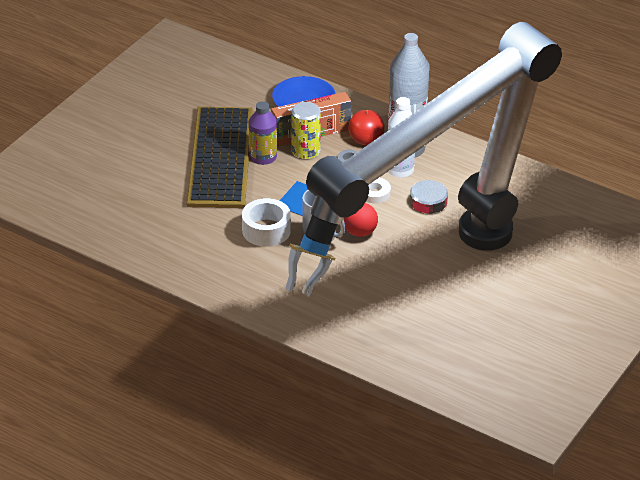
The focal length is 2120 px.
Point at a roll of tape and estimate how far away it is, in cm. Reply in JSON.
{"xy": [381, 193], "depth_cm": 475.2}
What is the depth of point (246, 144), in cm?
489.1
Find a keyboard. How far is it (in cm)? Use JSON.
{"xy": [220, 158], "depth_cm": 485.1}
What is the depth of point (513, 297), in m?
4.520
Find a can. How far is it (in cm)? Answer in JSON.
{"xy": [306, 130], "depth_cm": 481.3}
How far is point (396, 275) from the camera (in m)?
4.571
